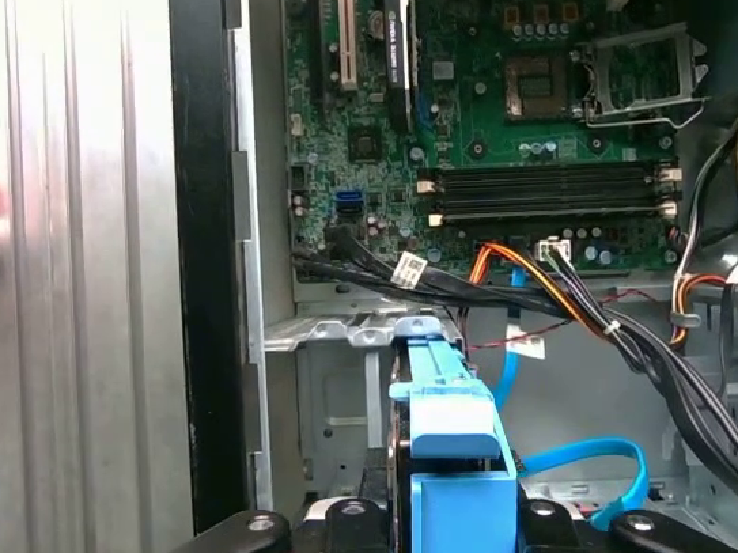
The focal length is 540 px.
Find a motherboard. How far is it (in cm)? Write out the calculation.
Location: (492, 86)
Endpoints: (288, 103), (699, 103)
Size in pixels = 699 - 288 = 411 px
Physical size ≈ 24.8 cm
Distance from the camera = focal length * physical size / size in pixels = 540 * 24.8 / 411 = 32.6 cm
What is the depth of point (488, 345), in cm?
28.0
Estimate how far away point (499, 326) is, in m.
0.296
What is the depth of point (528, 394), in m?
0.361
